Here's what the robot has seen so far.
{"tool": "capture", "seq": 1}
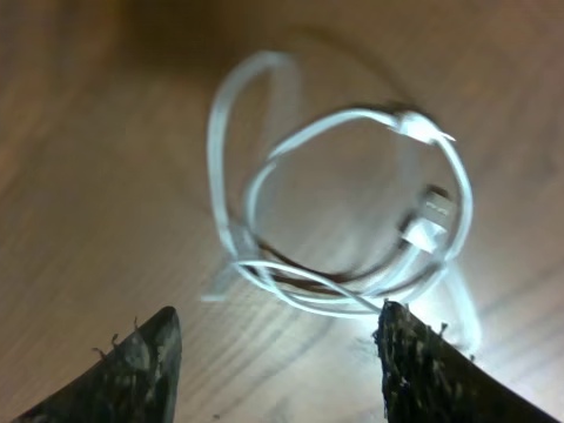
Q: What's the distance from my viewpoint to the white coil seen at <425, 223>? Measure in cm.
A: 18.5
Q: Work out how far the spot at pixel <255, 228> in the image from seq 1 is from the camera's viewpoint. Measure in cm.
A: 18.2
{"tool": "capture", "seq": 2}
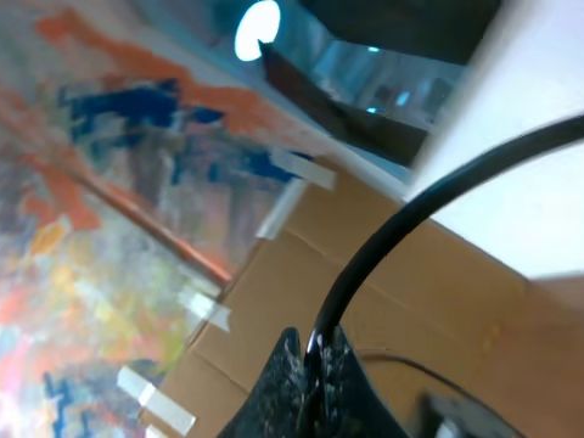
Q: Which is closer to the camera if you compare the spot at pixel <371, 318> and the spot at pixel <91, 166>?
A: spot at pixel <371, 318>
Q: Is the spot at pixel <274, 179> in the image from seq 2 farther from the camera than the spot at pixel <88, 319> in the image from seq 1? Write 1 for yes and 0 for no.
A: 1
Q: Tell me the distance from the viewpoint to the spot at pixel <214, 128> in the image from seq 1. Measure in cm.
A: 16.7
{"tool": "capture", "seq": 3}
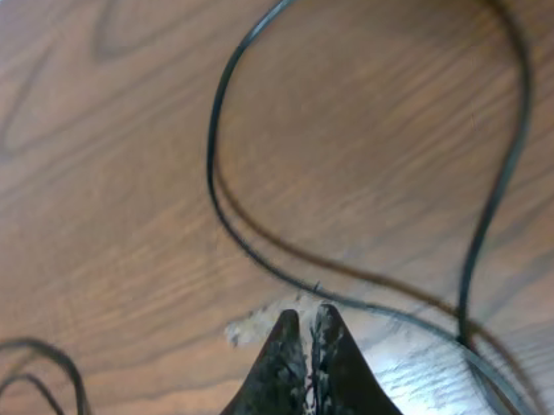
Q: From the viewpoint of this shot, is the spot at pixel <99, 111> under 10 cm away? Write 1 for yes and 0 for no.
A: 0
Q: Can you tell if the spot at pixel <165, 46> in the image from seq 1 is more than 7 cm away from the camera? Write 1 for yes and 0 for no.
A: 1
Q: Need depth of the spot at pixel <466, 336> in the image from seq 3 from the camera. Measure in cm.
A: 21.1
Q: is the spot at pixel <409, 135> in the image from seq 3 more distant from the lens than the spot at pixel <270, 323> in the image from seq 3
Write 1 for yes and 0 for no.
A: 0
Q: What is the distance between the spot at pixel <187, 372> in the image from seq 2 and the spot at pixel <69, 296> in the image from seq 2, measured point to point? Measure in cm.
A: 38.1
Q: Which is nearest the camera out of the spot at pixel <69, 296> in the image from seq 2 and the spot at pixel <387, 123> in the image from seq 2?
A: spot at pixel <387, 123> in the image from seq 2
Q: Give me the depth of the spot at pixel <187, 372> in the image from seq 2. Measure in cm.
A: 98.8
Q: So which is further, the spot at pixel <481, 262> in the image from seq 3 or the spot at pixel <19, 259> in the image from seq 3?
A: spot at pixel <19, 259> in the image from seq 3
